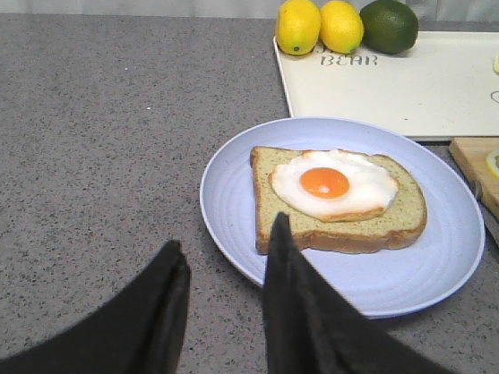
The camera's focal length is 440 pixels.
In this photo, the way the tray seen at [437, 90] must go, left or right, to reach the fried egg is left.
toward the bread, the camera-relative depth direction for the tray seen at [437, 90]: closer
Sliding the tray seen at [437, 90] over to the plate seen at [388, 283] would move it in the image in this vertical direction: down.
Camera depth of the tray seen at [437, 90] relative to the plate seen at [388, 283]: farther.
